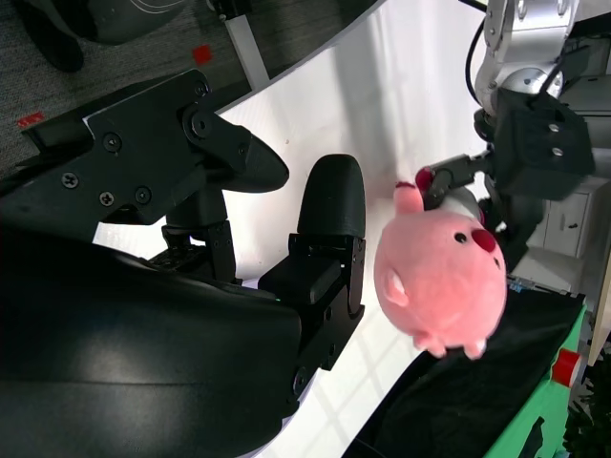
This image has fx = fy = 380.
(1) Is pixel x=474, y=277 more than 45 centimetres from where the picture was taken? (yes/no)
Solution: No.
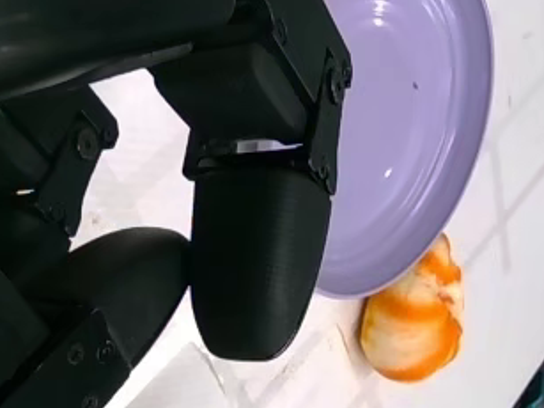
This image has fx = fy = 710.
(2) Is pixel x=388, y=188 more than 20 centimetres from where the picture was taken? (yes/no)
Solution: Yes.
